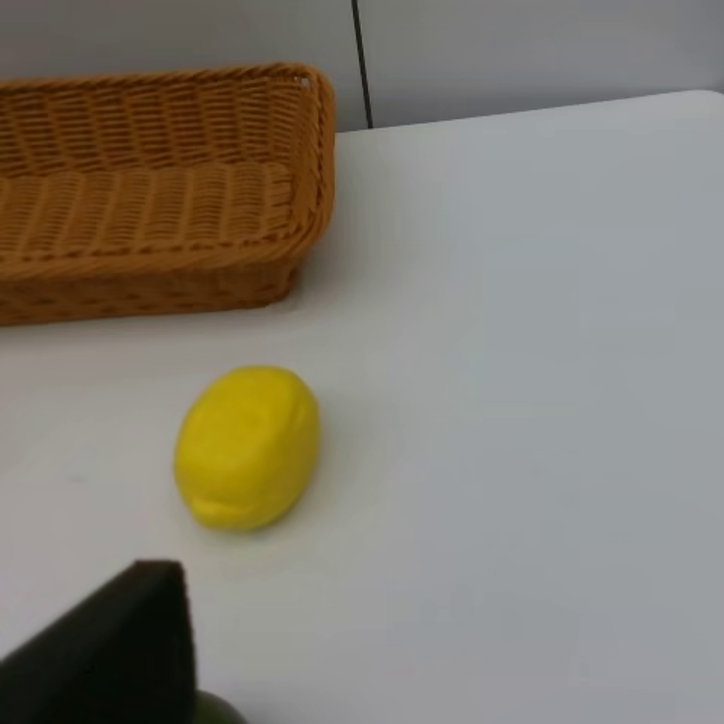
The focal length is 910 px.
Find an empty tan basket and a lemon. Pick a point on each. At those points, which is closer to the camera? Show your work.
Empty tan basket: pixel (153, 198), depth ≈ 61.7 cm
Lemon: pixel (245, 447), depth ≈ 40.3 cm
Compare the depths: 40.3 < 61.7
Closer to the camera: lemon
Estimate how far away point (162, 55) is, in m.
0.67
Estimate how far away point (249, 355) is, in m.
0.52
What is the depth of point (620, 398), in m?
0.49
